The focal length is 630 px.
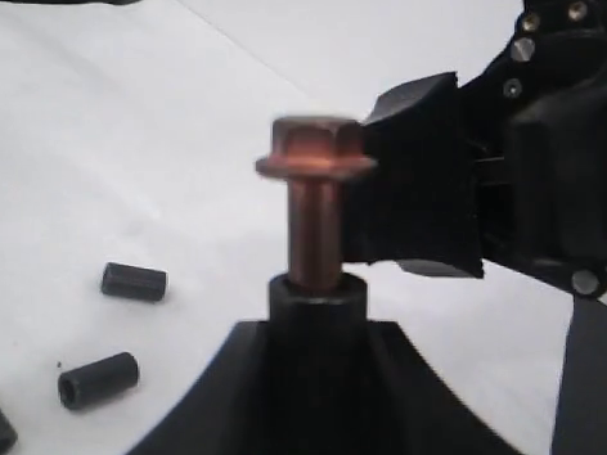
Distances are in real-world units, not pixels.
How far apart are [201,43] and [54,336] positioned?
1.605 ft

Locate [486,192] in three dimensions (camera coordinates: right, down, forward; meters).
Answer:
(0.050, -0.010, 0.174)

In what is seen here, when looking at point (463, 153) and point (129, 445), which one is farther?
point (129, 445)

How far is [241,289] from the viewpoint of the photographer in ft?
1.348

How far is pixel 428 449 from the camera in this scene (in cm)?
7.6

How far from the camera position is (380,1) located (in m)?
0.687

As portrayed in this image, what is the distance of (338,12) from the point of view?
0.714m

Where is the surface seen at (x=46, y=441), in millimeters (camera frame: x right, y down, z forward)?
(-109, 91, 278)

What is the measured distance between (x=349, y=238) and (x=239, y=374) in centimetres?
4.7

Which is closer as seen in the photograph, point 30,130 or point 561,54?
point 561,54

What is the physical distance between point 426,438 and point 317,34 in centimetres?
70.4

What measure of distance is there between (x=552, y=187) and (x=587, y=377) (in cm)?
47.6

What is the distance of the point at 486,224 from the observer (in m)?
0.174

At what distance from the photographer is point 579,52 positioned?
158 mm

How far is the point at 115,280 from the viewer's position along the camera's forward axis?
35.5 centimetres

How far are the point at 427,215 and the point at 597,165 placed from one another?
5.2 cm

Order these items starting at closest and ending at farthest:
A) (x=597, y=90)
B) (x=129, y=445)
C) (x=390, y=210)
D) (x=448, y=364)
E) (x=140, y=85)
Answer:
1. (x=597, y=90)
2. (x=390, y=210)
3. (x=129, y=445)
4. (x=448, y=364)
5. (x=140, y=85)

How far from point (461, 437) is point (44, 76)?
517 mm

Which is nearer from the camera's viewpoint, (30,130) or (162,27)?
(30,130)

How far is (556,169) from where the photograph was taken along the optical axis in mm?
99

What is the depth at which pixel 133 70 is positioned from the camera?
59.6cm

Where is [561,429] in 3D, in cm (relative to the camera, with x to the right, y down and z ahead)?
(17.7, 13.9, 44.6)

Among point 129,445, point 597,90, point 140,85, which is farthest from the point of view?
point 140,85
